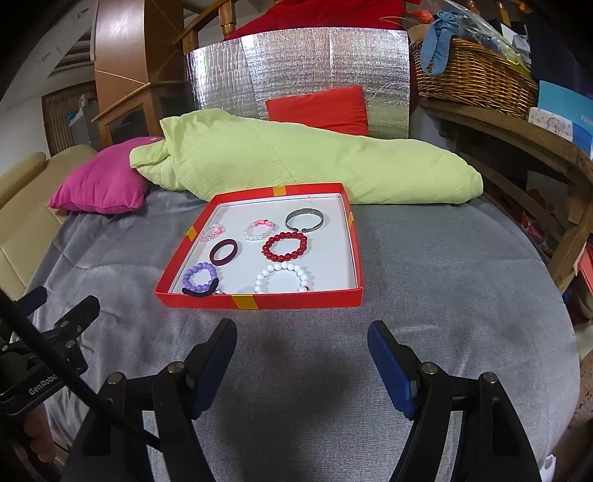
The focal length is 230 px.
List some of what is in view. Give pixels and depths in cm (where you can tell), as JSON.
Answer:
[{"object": "cloth", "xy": [426, 315], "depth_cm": 22.4}, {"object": "pillow", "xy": [100, 189]}, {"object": "bead bracelet", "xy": [285, 246]}, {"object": "hair tie", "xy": [200, 291]}, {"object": "ring", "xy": [224, 252]}, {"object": "bangle", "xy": [304, 220]}]

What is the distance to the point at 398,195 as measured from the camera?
1.312 ft

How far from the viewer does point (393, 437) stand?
0.452 ft

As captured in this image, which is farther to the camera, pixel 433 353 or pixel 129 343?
pixel 129 343

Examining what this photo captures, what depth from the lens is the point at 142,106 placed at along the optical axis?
2.056 feet

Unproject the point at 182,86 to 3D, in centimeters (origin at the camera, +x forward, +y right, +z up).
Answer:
(74.5, -56.8, 84.4)

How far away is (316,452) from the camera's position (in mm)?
138

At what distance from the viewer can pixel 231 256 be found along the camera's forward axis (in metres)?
0.32

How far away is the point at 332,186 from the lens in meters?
0.42

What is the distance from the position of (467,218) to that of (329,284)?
0.34m

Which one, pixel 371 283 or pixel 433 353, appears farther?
pixel 371 283

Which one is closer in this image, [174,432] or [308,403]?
[174,432]

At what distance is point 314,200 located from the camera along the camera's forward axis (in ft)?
1.39

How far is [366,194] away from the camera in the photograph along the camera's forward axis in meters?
0.41

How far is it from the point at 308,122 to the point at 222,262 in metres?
0.74

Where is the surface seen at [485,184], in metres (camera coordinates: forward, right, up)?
(0.697, 0.797, 0.329)

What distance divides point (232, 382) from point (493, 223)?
0.53 meters

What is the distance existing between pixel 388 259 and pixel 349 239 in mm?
64
